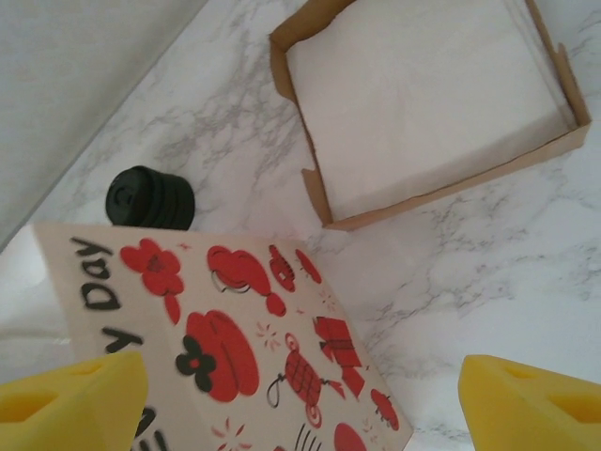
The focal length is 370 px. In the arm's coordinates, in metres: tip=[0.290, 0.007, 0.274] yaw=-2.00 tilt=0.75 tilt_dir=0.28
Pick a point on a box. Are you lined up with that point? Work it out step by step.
Box: pixel (315, 14)
Where the gripper would land if lowered vertically: (462, 299)
Error right in the picture ≈ -0.113 m
Error up in the picture ≈ 0.273 m
Picture right, in the arm's axes = (cos(yaw), sin(yaw)) = (cos(-2.00), sin(-2.00)) = (-0.416, -0.909)
Picture up, in the arm's axes = (-sin(yaw), cos(yaw)) = (0.909, -0.416)
Move = error right · picture right + error up · picture up = -0.113 · (-0.416, -0.909) + 0.273 · (0.909, -0.416) = (0.295, -0.011) m
New position = tip + move = (0.290, 0.007) + (0.295, -0.011) = (0.585, -0.004) m
Length of the move = √(0.295² + (-0.011)²) = 0.295 m
Lined up (within 0.02 m)? 0.295 ≥ 0.02, so no
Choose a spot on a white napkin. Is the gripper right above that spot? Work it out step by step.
White napkin: pixel (423, 94)
Where the gripper would land if lowered vertically: (462, 299)
Error right in the picture ≈ -0.019 m
Error up in the picture ≈ 0.177 m
Picture right, in the arm's axes = (cos(yaw), sin(yaw)) = (cos(-2.00), sin(-2.00)) = (-0.416, -0.909)
Picture up, in the arm's axes = (-sin(yaw), cos(yaw)) = (0.909, -0.416)
Move = error right · picture right + error up · picture up = -0.019 · (-0.416, -0.909) + 0.177 · (0.909, -0.416) = (0.169, -0.056) m
New position = tip + move = (0.290, 0.007) + (0.169, -0.056) = (0.459, -0.049) m
Length of the move = √(0.169² + (-0.056)²) = 0.178 m
Lined up (within 0.02 m)? 0.178 ≥ 0.02, so no
